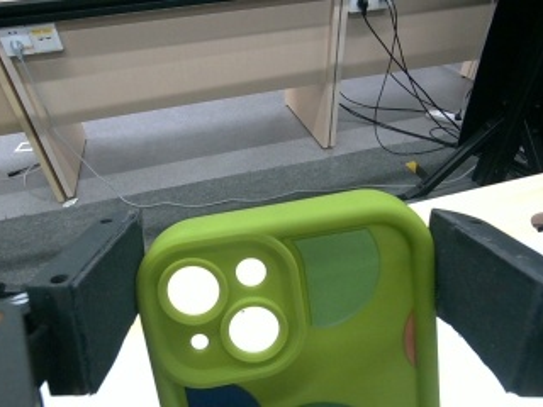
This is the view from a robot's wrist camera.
* **excess range of pixel (338, 26) relative to the green phone case at pixel (294, 297):** 52.5 in.
* **camera depth of pixel (241, 346):** 3.6 in.
* **viewer distance to pixel (340, 185):** 60.8 in.
* **pixel (267, 195) distance from viewpoint:** 59.4 in.
